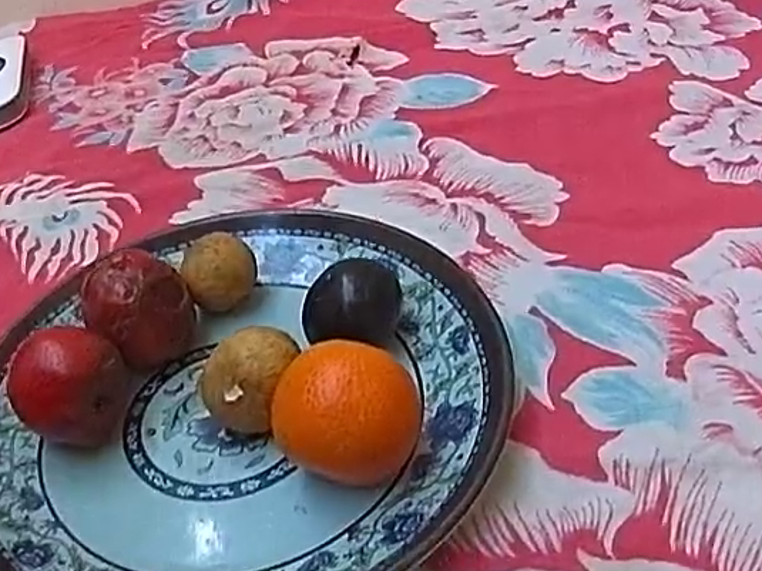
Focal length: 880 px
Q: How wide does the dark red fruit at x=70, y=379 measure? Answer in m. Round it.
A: 0.03
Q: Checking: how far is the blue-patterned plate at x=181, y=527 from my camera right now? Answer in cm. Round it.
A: 21
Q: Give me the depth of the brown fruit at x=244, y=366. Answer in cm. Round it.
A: 21
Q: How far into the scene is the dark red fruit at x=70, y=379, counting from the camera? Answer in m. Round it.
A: 0.22
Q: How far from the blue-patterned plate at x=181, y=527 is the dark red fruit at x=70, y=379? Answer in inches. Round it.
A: 2
